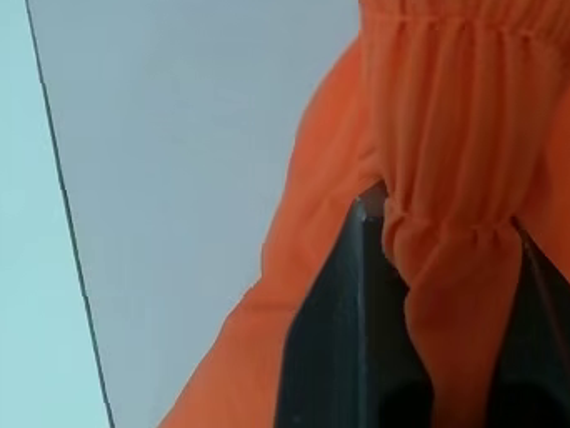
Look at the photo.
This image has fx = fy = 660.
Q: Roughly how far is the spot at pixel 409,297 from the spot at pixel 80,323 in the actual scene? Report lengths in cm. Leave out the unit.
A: 27.5
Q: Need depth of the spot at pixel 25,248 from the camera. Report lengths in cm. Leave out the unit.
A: 33.5
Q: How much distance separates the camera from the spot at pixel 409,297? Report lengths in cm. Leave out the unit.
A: 6.2
